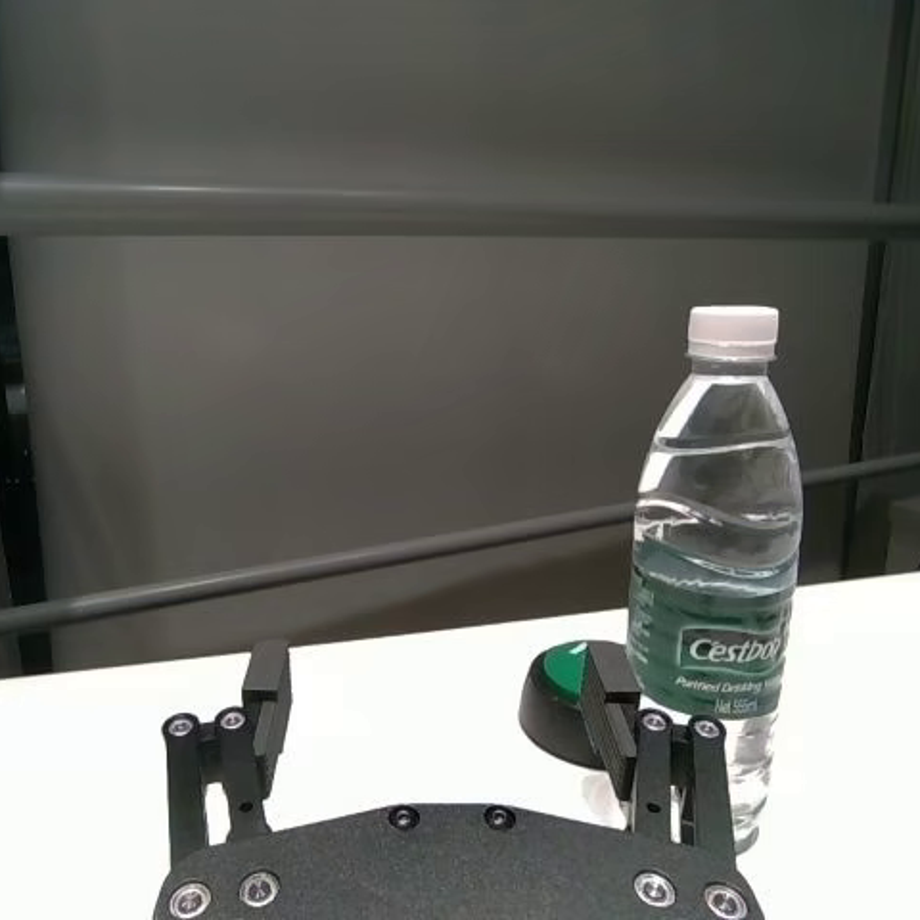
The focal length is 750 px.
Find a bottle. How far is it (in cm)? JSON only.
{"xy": [717, 516], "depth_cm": 27.4}
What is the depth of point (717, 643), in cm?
28.3
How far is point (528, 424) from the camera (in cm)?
100.9
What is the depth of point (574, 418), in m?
1.037
